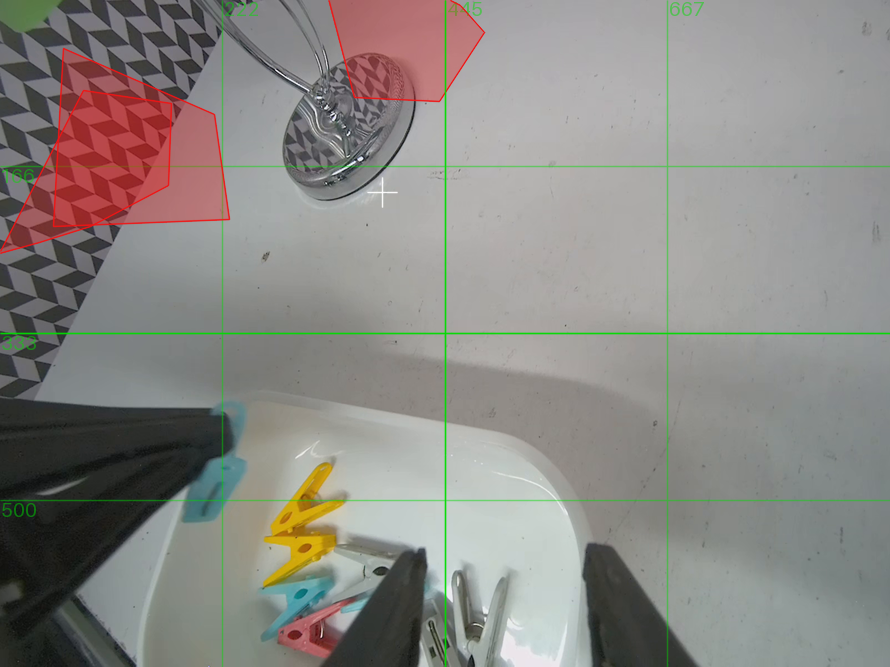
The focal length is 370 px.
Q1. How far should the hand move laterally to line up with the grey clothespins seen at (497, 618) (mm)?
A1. Roughly 9 mm to the right for the grey clothespins seen at (497, 618).

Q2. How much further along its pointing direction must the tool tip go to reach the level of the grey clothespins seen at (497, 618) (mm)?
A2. 54 mm from the fingertips.

